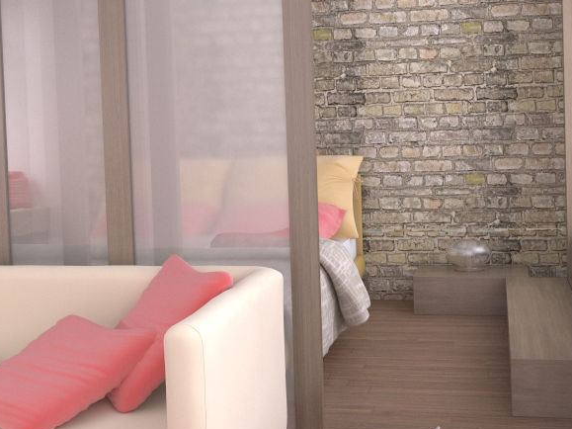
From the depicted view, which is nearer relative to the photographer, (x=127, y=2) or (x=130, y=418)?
(x=130, y=418)

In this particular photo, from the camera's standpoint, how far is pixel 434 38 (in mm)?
5706

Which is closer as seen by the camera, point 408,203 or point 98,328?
point 98,328

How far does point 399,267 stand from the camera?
234 inches

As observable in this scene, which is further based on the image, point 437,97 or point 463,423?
point 437,97

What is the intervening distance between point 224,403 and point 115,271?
895mm

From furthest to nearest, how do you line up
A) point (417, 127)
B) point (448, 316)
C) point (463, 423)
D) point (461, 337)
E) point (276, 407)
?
1. point (417, 127)
2. point (448, 316)
3. point (461, 337)
4. point (463, 423)
5. point (276, 407)

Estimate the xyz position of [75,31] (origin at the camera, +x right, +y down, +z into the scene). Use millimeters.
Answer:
(-798, -696, 3314)

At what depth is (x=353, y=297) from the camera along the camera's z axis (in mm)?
4537

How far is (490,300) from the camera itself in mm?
5389

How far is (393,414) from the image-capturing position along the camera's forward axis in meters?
3.72

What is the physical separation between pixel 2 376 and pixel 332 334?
222 cm

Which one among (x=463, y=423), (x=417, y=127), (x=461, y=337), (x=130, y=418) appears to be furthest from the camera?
(x=417, y=127)

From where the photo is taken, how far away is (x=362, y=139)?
19.3 ft

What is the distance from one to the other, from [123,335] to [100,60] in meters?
1.13

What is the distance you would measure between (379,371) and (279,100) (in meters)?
1.77

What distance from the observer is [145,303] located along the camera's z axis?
9.23 feet

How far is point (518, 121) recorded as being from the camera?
5.64 m

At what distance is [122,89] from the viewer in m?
3.23

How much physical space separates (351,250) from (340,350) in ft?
3.40

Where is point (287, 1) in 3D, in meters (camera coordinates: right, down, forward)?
(0.01, -0.75, 3.05)

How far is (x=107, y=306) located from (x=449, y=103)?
10.9 ft

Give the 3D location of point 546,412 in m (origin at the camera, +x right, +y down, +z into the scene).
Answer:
(1.06, 0.80, 3.60)
